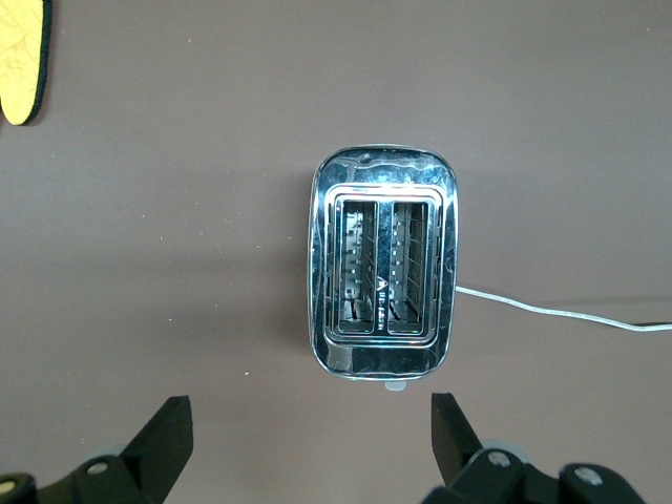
- can see the toaster: Yes
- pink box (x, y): Not in the image
